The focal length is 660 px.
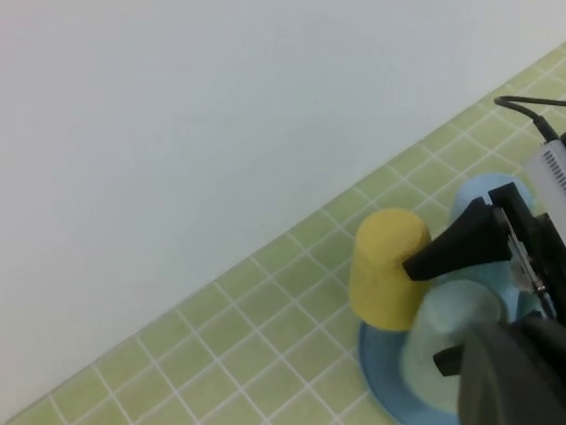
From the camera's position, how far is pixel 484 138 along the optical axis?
0.739 m

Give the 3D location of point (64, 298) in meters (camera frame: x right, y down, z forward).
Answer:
(-0.180, 0.071, 0.543)

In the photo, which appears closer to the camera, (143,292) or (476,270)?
(476,270)

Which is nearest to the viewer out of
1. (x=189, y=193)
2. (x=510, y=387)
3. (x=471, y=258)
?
(x=510, y=387)

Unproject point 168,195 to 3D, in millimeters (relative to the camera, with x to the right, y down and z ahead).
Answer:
(-95, -14, 547)

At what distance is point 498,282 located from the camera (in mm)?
477

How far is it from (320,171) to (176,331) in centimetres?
20.9

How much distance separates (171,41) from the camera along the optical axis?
0.459 m

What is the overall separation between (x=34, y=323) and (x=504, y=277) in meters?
0.368

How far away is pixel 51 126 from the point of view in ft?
1.446

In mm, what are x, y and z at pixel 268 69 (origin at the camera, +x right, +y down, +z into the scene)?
(-12, -116, 532)

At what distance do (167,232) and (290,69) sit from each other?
6.90 inches

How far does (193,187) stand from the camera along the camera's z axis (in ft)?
1.837

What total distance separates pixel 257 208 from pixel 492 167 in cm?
26.1

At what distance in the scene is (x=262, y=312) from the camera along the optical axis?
627 mm

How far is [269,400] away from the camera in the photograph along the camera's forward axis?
565 millimetres

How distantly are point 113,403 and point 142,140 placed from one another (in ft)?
0.819

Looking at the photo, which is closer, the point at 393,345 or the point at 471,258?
the point at 471,258

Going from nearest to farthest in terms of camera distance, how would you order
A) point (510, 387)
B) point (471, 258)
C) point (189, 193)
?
1. point (510, 387)
2. point (471, 258)
3. point (189, 193)

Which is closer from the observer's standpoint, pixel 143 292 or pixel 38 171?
pixel 38 171

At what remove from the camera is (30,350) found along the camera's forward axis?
0.554 m

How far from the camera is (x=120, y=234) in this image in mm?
540

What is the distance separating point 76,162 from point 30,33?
0.106m
